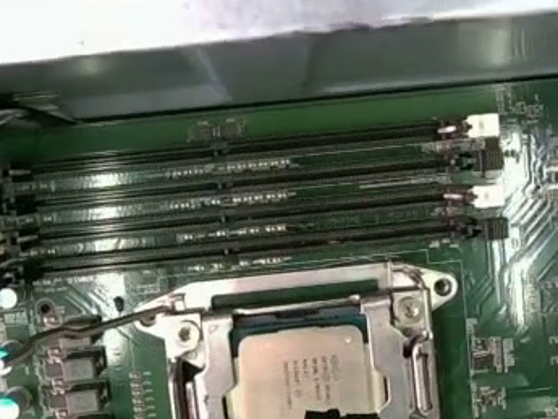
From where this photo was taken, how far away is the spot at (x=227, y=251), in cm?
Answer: about 20.1cm
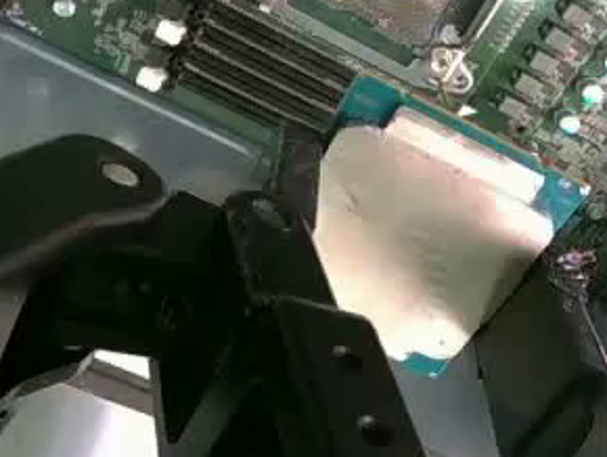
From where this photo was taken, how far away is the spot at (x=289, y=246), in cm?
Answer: about 11.0cm
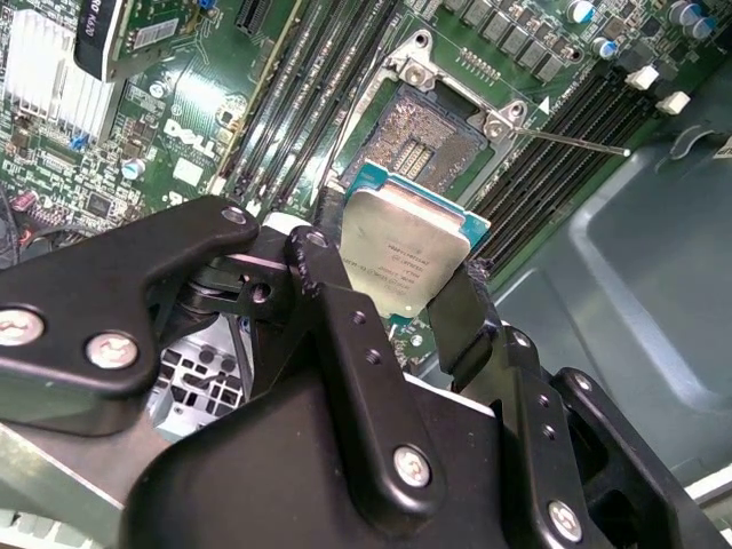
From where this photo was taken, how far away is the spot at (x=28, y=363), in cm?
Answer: about 5.4cm
